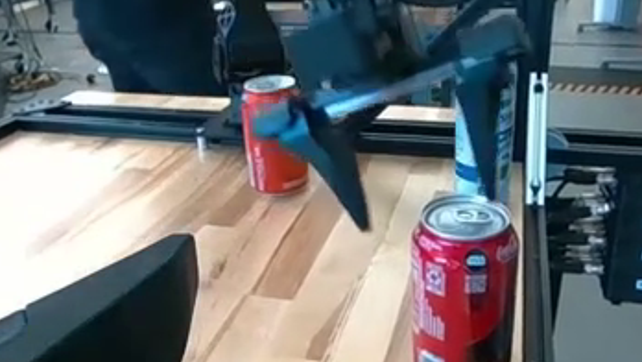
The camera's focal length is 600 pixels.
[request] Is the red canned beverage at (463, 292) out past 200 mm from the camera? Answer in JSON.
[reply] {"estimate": true}
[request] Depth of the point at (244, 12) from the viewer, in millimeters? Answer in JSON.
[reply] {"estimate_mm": 707}
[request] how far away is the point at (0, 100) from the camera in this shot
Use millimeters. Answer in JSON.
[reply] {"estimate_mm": 3786}
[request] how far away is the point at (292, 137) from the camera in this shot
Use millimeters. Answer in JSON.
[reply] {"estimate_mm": 386}
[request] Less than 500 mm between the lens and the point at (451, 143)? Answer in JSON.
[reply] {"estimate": false}
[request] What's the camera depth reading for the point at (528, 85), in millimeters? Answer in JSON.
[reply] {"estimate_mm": 662}
